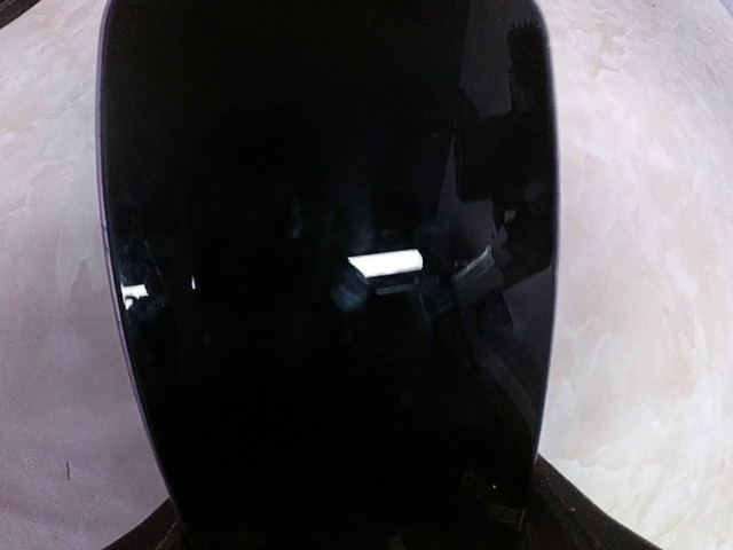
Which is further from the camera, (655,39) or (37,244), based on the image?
(655,39)

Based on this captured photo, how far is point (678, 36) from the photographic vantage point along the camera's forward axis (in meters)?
0.19

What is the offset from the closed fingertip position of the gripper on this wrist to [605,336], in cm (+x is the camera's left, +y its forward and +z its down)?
(-8.1, 2.9, -3.0)

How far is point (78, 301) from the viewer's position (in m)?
0.10

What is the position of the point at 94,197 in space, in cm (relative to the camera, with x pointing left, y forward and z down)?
(8.7, 10.8, -2.5)

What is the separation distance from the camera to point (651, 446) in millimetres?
116

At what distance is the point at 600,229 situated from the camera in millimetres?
133

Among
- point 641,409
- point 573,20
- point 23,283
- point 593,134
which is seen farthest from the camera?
point 573,20

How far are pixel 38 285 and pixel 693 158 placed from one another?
287 mm

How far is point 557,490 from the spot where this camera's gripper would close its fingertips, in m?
0.05

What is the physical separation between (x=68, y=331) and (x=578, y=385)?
16.1 cm

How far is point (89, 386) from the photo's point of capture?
0.10 metres

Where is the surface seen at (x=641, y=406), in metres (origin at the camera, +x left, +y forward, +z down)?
(-0.100, 0.119, 0.048)

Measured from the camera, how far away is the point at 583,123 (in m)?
0.14

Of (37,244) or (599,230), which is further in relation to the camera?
(599,230)

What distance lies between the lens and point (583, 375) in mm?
118

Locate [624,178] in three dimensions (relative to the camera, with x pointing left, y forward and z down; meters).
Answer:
(-0.107, 0.142, -0.041)

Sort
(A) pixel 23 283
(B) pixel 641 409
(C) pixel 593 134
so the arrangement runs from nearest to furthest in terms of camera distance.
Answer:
(A) pixel 23 283 < (B) pixel 641 409 < (C) pixel 593 134

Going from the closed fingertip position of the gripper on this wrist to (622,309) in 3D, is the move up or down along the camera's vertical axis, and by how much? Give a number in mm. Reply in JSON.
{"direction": "up", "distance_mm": 38}

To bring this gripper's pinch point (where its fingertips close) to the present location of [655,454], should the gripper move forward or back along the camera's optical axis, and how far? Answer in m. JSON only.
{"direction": "forward", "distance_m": 0.021}

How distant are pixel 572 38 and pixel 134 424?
0.788 ft

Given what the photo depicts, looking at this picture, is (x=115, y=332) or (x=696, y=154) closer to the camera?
(x=115, y=332)

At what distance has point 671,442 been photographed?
118 mm

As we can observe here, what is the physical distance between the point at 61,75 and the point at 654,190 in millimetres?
255

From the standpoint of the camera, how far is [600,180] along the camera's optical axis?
0.14 metres

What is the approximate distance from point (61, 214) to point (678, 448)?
24.1cm
